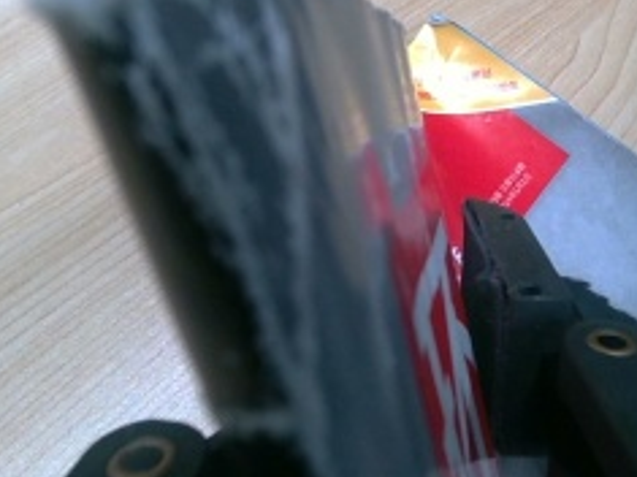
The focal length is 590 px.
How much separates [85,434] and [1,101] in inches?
3.98

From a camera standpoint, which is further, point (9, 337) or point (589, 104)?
point (589, 104)

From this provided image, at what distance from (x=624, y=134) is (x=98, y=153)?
17.8 cm

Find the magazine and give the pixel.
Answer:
[250,229]

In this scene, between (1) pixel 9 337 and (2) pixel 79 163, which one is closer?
(1) pixel 9 337

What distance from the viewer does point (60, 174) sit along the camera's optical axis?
17.1cm

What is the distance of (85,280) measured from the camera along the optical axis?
159 millimetres

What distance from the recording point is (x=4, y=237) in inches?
6.38

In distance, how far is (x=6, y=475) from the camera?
139 millimetres

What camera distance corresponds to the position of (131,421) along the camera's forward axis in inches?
5.73

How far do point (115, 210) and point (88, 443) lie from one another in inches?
2.41

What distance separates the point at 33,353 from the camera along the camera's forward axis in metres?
0.150

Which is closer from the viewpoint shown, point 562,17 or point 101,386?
point 101,386

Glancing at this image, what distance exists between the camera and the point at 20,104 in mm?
180

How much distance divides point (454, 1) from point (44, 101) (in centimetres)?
14.9

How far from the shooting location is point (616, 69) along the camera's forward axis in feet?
0.715

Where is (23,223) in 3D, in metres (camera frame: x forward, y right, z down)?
(0.164, -0.078, -0.004)

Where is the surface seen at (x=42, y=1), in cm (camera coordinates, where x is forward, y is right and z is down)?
(19.7, -9.0, -7.8)
